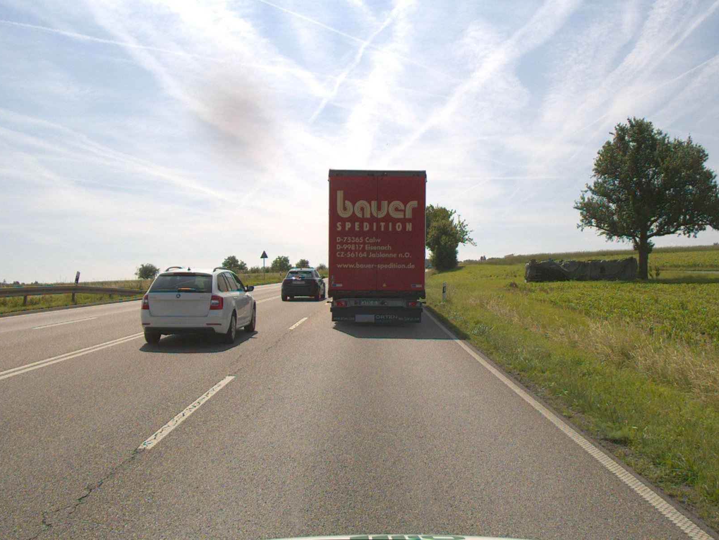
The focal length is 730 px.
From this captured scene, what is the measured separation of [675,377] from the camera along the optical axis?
10.4m

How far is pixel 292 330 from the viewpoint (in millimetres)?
18010

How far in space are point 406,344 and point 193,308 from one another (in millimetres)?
4473

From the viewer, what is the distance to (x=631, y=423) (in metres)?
6.85

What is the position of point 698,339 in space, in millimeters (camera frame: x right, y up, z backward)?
(8569, -1667, -18236)

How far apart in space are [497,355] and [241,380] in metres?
4.94

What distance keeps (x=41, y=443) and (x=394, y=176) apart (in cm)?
1325

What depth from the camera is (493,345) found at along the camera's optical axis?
14029 millimetres

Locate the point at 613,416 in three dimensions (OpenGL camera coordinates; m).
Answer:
(2.55, -1.40, -7.25)

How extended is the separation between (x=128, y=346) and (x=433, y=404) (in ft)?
25.9

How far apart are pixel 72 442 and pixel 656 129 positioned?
184 ft

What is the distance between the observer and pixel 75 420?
7280 mm

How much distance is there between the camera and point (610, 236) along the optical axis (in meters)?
56.5

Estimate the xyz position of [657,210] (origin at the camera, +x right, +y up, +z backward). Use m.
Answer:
(21.59, 4.08, -52.28)

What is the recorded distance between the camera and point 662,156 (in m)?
51.2

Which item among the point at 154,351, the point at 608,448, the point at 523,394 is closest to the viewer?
the point at 608,448

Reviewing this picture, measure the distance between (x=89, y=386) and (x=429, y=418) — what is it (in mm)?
4612

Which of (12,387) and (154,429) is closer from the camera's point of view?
(154,429)

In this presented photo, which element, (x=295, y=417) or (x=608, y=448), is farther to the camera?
(x=295, y=417)

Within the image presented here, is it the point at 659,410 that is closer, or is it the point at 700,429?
the point at 700,429

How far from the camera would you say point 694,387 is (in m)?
9.59

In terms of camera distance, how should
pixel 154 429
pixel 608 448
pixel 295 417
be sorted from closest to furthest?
pixel 608 448
pixel 154 429
pixel 295 417

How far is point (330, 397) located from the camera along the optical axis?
868 centimetres
